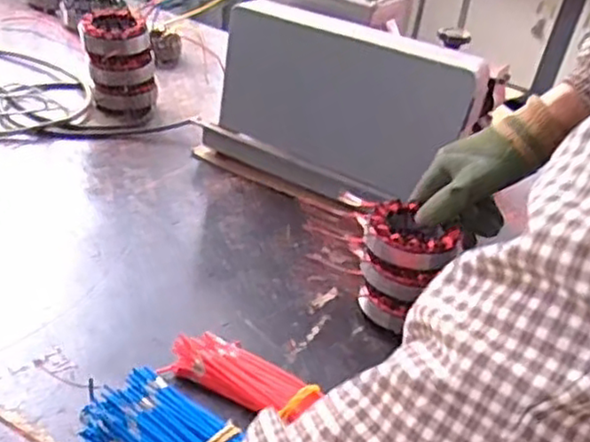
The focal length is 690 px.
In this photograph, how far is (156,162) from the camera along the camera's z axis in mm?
865

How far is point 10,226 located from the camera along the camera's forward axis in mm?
695

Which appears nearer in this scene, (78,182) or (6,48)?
(78,182)

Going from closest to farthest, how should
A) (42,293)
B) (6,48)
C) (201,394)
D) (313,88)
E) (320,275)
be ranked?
(201,394) < (42,293) < (320,275) < (313,88) < (6,48)

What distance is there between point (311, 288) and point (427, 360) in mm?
438

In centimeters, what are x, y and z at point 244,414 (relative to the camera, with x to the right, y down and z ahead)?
(-4.0, 15.2, 53.6)

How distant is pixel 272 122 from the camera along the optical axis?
0.83 m

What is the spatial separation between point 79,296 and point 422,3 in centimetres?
183.4

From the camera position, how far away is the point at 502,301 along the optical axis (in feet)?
0.76

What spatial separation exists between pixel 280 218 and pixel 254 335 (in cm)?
20.8

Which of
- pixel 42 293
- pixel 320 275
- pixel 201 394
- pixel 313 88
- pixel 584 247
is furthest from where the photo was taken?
pixel 313 88

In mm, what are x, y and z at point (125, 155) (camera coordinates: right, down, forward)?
(-210, -80, 872)

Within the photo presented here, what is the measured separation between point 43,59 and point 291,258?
2.014 ft

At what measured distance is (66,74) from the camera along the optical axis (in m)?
1.08

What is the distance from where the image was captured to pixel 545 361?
0.22m

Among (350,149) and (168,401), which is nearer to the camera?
(168,401)

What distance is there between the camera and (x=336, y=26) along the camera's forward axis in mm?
767

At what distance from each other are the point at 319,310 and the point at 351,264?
68 millimetres

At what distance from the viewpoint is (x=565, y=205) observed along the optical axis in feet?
0.74

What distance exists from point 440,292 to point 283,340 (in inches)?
14.53

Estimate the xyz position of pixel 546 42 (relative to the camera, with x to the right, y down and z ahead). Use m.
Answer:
(0.959, -0.681, 2.680)

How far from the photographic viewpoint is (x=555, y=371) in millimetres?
216

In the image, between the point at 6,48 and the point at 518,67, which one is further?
the point at 518,67
